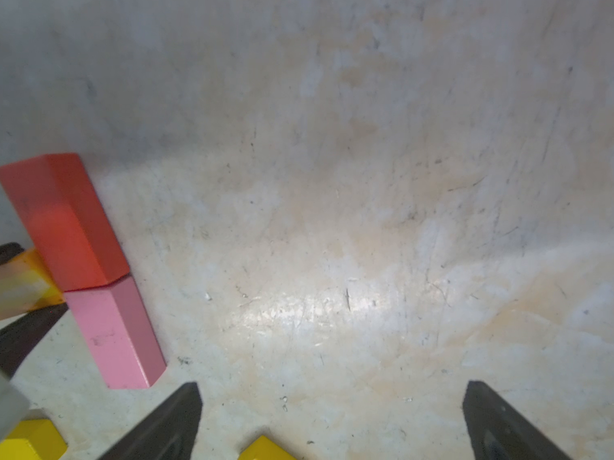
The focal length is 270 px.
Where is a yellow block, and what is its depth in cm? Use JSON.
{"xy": [33, 442], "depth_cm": 18.2}
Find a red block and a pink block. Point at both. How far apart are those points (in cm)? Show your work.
Red block: pixel (46, 184), depth ≈ 11.9 cm
Pink block: pixel (109, 310), depth ≈ 14.0 cm
Offset across the image ≈ 5.9 cm
Depth offset = 14.0 - 11.9 = 2.1 cm
Total distance = sqrt(offset across the image^2 + depth offset^2) = sqrt(5.9^2 + 2.1^2) = 6.3 cm
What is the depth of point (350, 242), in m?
0.130
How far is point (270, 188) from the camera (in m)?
0.125
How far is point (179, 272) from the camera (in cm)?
14.5
